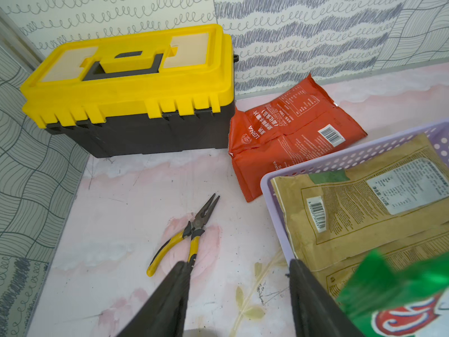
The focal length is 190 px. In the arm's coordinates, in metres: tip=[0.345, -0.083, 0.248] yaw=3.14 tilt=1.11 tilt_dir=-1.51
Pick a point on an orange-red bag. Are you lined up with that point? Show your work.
Orange-red bag: pixel (295, 129)
Going straight down, the gripper lands at: (257, 297)
Gap right in the picture ~ 0.103 m
Gap up in the picture ~ 0.288 m
Picture right, in the arm's axes = (cos(yaw), sin(yaw)) = (cos(3.14), sin(3.14)) = (-1.000, 0.002)
Picture up, in the arm's axes = (-sin(yaw), cos(yaw)) = (-0.002, -1.000)
Move = gap right * picture right + gap up * picture up = 0.103 * (-1.000, 0.002) + 0.288 * (-0.002, -1.000) = (-0.104, -0.288) m
Target = tip + move = (0.345, -0.083) + (-0.104, -0.288) = (0.241, -0.371) m
Distance to move = sqrt((-0.104)**2 + (-0.288)**2) = 0.306 m
Lined up (within 0.02 m)? 0.306 >= 0.02, so no
